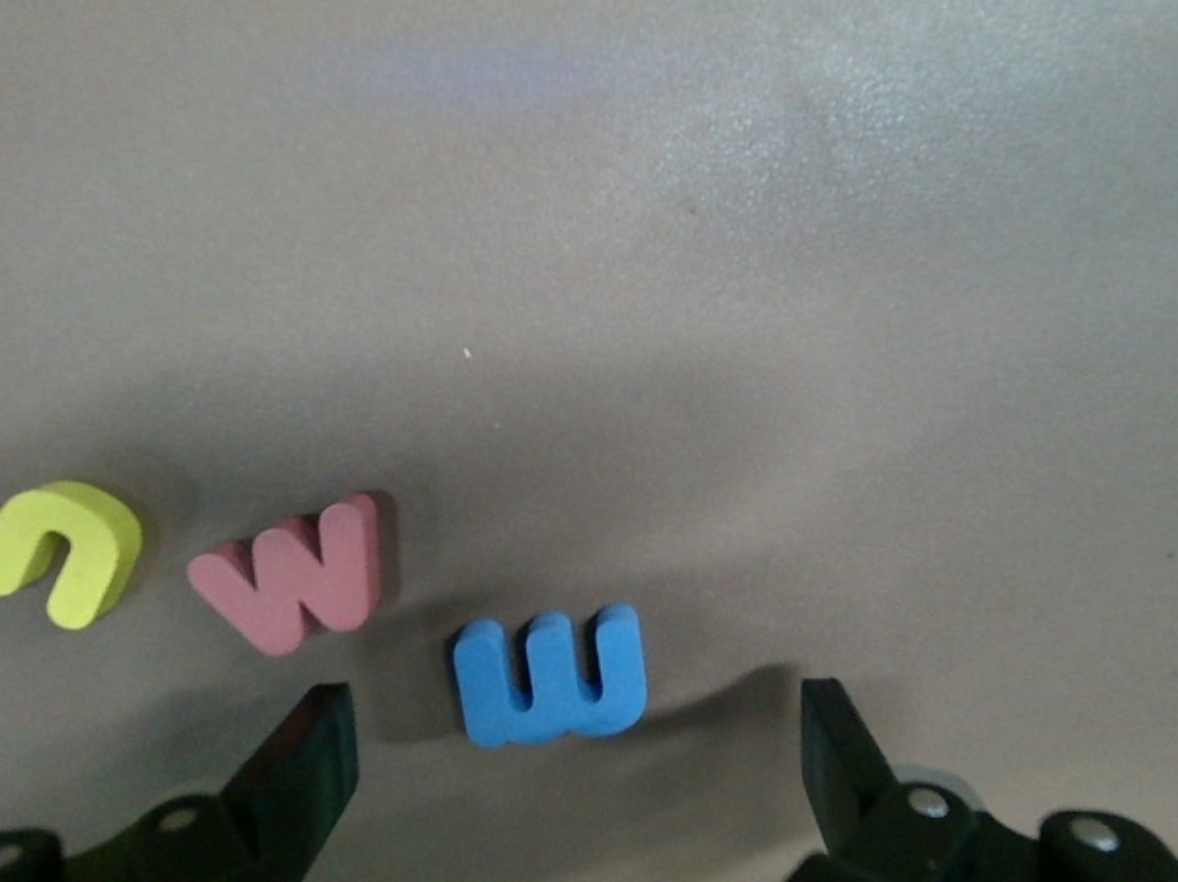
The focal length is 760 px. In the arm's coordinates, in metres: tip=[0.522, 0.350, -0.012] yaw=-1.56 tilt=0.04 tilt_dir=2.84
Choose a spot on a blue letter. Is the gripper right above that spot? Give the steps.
Blue letter: pixel (548, 673)
Where the gripper would land: (580, 691)
Offset right in the picture: about -0.005 m
Offset up in the picture: about 0.013 m
Picture right, in the arm's axes = (cos(yaw), sin(yaw)) = (cos(-1.56), sin(-1.56)) = (0.011, -1.000)
Picture up, in the arm's axes = (-sin(yaw), cos(yaw)) = (1.000, 0.011)
Move = offset right * picture right + offset up * picture up = -0.005 * (0.011, -1.000) + 0.013 * (1.000, 0.011) = (0.013, 0.005) m
Target = tip + move = (0.522, 0.350) + (0.013, 0.005) = (0.535, 0.355) m
Length of the move = sqrt(0.013^2 + 0.005^2) = 0.014 m
Lined up (within 0.02 m)? 0.014 < 0.02, so yes
